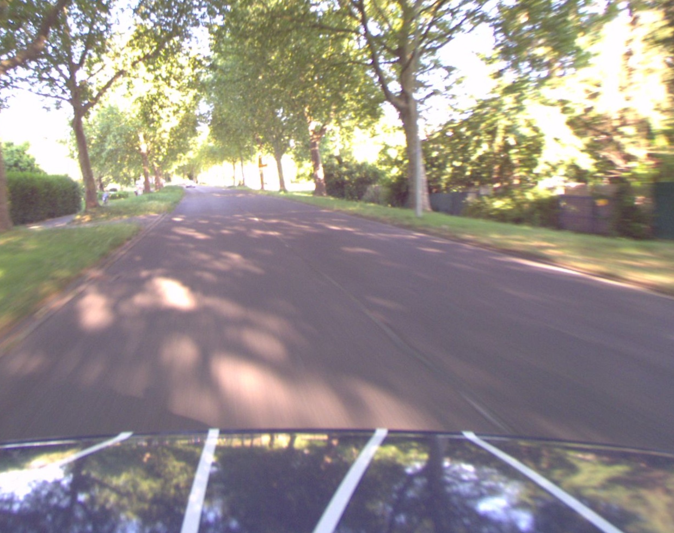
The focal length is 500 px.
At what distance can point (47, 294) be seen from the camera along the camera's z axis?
21.1 ft

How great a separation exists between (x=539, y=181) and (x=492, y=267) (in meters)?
14.9

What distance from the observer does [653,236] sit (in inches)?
751

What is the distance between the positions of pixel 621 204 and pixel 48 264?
1880cm

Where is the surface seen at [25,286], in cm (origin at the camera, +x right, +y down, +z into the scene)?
(-463, 37, 666)

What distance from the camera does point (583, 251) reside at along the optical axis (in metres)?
10.4

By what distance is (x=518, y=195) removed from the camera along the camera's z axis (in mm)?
24258

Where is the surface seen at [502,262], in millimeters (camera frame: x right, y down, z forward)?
(2771, -155, 10044)

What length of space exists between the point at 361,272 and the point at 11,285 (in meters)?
5.66

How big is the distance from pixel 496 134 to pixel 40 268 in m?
21.2

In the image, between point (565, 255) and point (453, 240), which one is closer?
point (565, 255)

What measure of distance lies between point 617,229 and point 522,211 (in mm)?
4150

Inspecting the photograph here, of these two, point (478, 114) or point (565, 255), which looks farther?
point (478, 114)

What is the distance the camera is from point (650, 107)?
20885 mm

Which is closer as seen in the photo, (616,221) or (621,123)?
(616,221)

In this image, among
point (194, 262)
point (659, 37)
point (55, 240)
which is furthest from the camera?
point (659, 37)

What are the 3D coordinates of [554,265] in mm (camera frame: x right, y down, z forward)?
(3388, -110, 9471)

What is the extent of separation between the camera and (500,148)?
1016 inches

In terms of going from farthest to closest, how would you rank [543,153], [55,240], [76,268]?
[543,153]
[55,240]
[76,268]

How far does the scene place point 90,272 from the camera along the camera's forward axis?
828 centimetres

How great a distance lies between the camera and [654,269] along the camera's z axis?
8.73 m

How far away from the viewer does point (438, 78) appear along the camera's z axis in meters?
22.2

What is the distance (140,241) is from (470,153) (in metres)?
18.5
